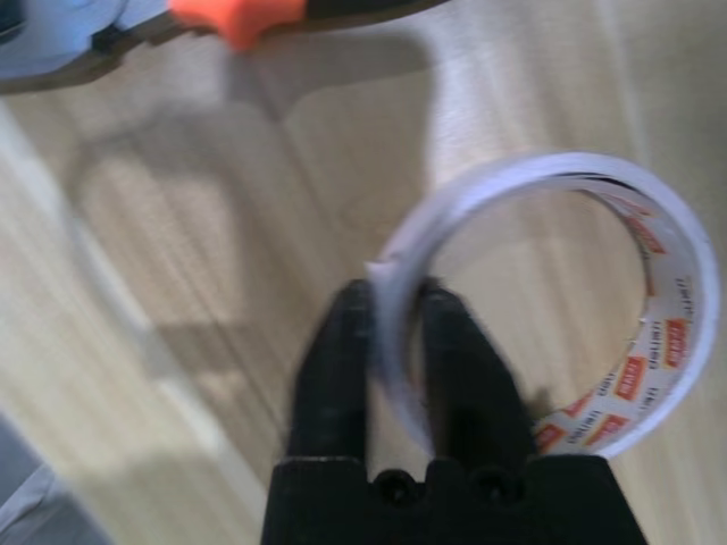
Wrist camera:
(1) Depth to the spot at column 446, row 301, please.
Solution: 10.7 cm.
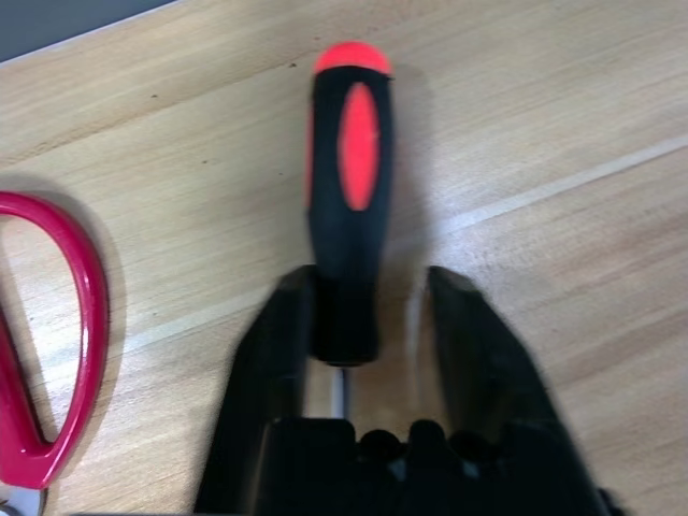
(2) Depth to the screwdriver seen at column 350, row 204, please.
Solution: 10.7 cm.
